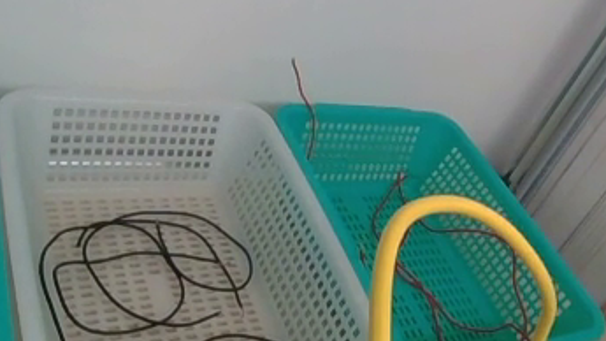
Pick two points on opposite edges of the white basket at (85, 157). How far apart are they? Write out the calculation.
Real size ~ 26.4 cm
Edges: (15, 280), (331, 230)
Size in pixels = sqrt((331 - 15)**2 + (280 - 230)**2) = 320 px
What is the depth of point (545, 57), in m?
1.012
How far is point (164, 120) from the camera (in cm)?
68.9
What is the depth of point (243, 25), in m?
0.766
